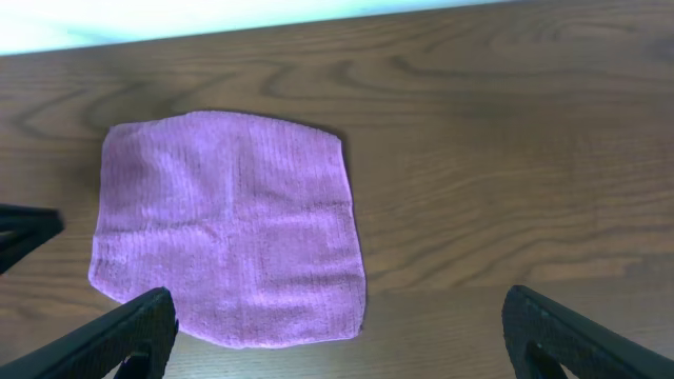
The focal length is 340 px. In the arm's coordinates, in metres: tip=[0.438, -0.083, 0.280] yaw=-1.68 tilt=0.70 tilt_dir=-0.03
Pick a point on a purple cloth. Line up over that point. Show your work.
Purple cloth: at (225, 226)
Going straight down, the gripper lands at: (351, 290)
Offset right in the image ≈ -0.144 m
Offset up in the image ≈ 0.068 m
Image right, in the arm's axes = (cos(yaw), sin(yaw)) = (cos(-1.68), sin(-1.68)) = (-0.109, -0.994)
Image up, in the arm's axes = (-sin(yaw), cos(yaw)) = (0.994, -0.109)
Move = offset right * image right + offset up * image up = -0.144 * (-0.109, -0.994) + 0.068 * (0.994, -0.109) = (0.083, 0.136) m
Goal = tip + move = (0.438, -0.083) + (0.083, 0.136) = (0.521, 0.053) m
Length of the move = sqrt(0.083^2 + 0.136^2) = 0.159 m
Lined up already (within 0.02 m)? 0.159 >= 0.02, so no
